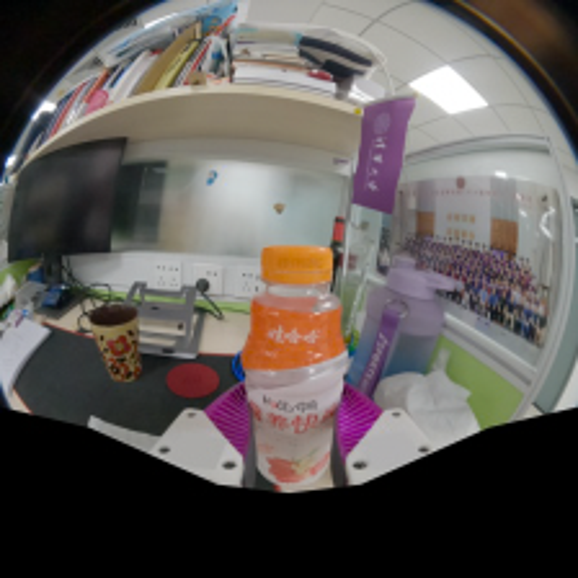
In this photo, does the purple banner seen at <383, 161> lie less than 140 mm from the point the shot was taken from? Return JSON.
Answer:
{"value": false}
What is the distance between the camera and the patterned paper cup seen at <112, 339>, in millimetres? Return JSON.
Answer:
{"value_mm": 233}
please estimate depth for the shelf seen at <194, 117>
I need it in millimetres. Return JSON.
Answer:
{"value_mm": 346}
